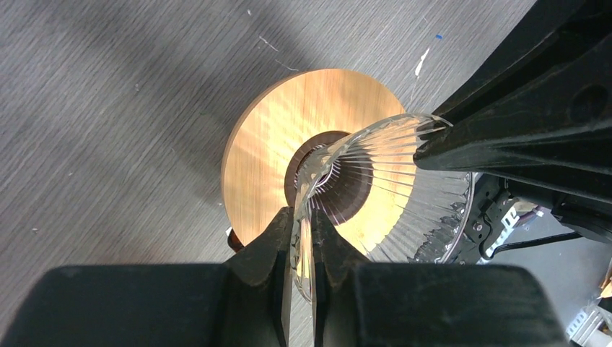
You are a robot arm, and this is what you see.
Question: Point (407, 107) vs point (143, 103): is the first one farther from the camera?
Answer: yep

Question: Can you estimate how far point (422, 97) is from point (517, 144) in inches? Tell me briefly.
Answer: Around 8.7in.

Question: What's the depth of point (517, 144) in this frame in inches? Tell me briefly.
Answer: It's roughly 3.9in from the lens.

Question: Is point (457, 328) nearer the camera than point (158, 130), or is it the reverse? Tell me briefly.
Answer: Point (457, 328), by the look of it.

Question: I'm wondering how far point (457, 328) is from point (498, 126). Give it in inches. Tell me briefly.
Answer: Estimated: 3.4in.

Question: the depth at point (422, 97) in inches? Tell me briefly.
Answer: The depth is 12.0in.

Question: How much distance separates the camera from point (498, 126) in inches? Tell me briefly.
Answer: 3.8in from the camera.

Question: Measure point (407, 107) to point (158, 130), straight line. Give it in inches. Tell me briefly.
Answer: ~8.7in

